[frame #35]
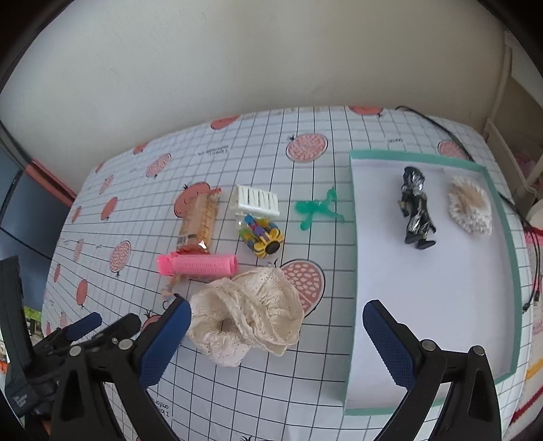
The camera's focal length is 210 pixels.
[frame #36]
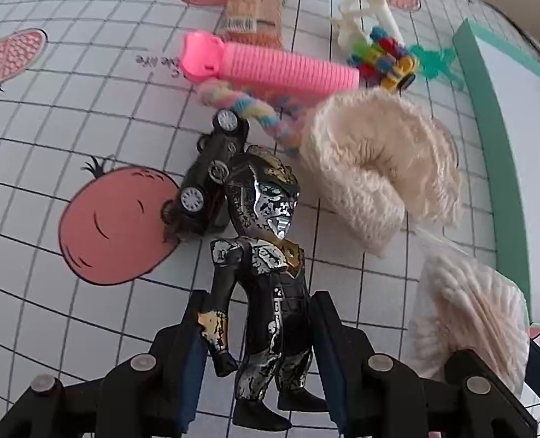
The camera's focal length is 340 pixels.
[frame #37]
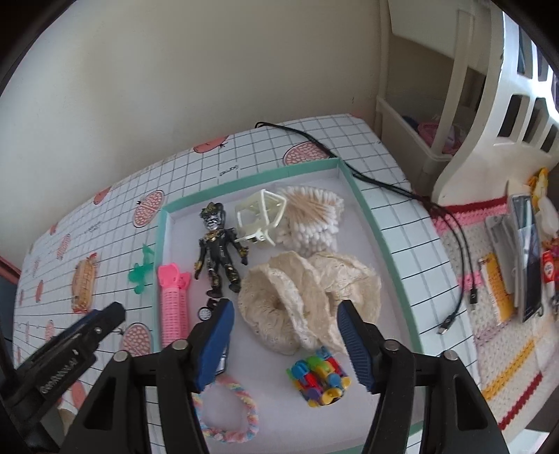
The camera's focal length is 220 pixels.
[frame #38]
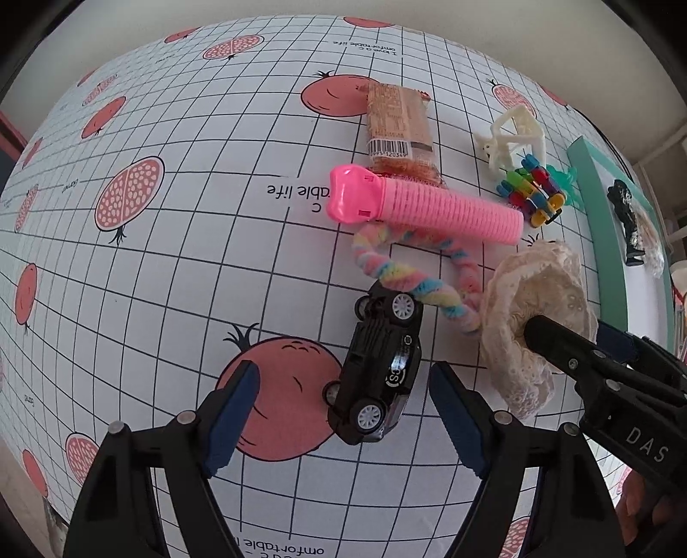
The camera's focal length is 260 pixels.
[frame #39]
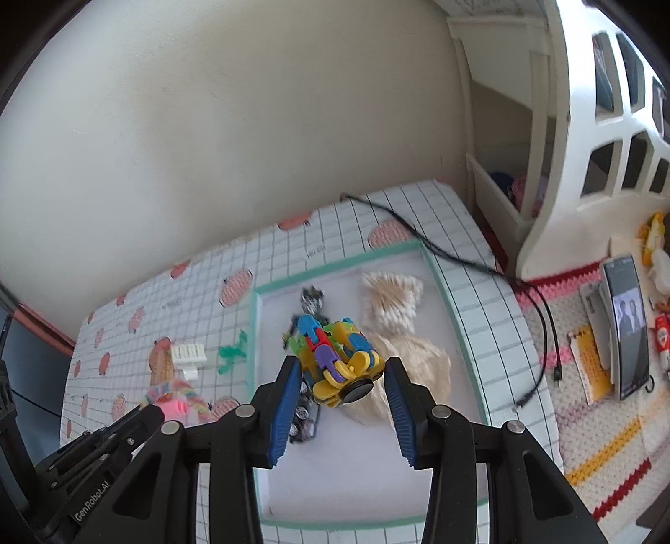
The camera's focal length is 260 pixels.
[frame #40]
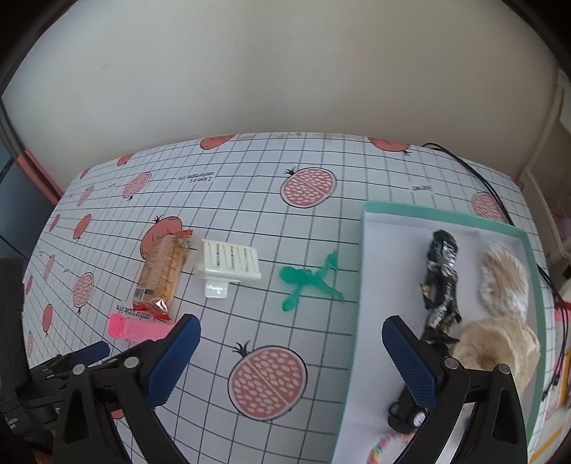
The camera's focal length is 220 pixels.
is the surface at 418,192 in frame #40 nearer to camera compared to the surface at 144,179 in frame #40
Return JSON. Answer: {"estimate": true}
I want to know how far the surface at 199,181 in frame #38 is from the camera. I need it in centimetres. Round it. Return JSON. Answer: {"estimate_cm": 14}
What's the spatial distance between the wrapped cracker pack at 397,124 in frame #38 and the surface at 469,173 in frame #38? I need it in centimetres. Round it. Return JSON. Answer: {"estimate_cm": 6}
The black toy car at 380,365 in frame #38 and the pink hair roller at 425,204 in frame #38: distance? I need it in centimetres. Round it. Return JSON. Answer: {"estimate_cm": 8}
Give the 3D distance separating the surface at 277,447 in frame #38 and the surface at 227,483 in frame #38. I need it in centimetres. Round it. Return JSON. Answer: {"estimate_cm": 4}
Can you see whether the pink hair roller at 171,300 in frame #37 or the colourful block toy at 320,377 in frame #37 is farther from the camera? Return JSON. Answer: {"estimate": "pink hair roller"}
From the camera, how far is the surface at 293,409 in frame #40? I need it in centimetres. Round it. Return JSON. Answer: {"estimate_cm": 14}
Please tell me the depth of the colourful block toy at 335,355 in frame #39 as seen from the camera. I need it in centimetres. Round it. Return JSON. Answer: {"estimate_cm": 11}
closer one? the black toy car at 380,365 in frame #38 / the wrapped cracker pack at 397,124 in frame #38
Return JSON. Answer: {"estimate": "black toy car"}
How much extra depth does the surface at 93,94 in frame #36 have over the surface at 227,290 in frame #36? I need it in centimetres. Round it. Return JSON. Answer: {"estimate_cm": 9}
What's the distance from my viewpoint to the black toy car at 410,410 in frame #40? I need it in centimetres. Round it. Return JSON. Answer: {"estimate_cm": 10}
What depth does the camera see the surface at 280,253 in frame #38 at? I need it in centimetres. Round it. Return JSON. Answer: {"estimate_cm": 13}
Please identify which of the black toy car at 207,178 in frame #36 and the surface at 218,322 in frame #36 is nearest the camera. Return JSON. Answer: {"estimate": "surface at 218,322 in frame #36"}
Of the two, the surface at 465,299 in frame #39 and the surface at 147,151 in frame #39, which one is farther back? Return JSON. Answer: {"estimate": "surface at 147,151 in frame #39"}
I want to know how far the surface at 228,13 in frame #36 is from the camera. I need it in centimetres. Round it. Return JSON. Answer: {"estimate_cm": 22}
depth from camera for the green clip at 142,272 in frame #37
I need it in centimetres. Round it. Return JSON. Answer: {"estimate_cm": 23}
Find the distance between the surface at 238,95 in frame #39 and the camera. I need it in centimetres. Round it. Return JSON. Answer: {"estimate_cm": 30}
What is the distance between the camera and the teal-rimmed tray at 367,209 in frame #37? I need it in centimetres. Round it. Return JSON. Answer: {"estimate_cm": 20}
